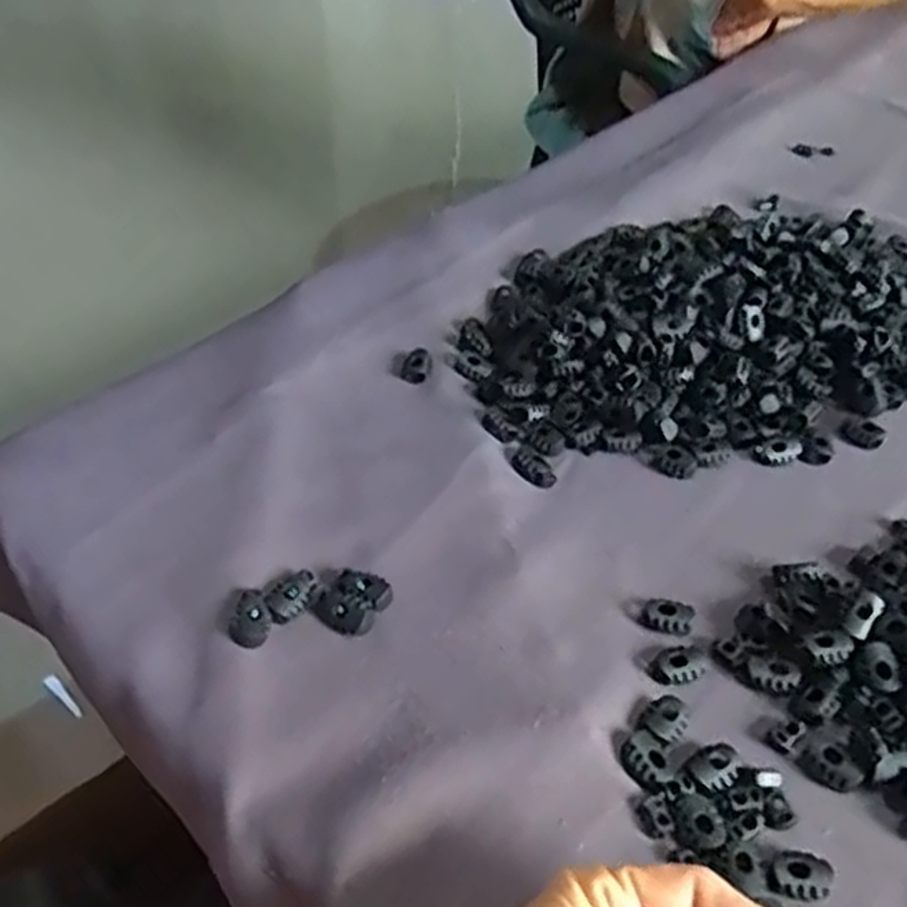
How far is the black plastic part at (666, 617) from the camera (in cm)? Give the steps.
Edge pixels: (640, 610), (692, 623)
Real size: about 2.4 cm
Apparent size = sqrt((692 - 640)^2 + (623 - 610)^2) = 54 px
Focal length: about 940 px
Depth = focal length * real size / apparent size = 940 * 2.4 / 54 = 41.8 cm
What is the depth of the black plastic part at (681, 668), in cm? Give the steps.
Edge pixels: (647, 672), (707, 659)
Real size: about 2.7 cm
Apparent size = sqrt((707 - 647)^2 + (672 - 659)^2) = 61 px
Depth = focal length * real size / apparent size = 940 * 2.7 / 61 = 41.6 cm
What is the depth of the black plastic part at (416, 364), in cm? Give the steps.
Edge pixels: (416, 348), (416, 384)
Real size: about 2.1 cm
Apparent size = 384 - 348 = 36 px
Depth = focal length * real size / apparent size = 940 * 2.1 / 36 = 54.8 cm
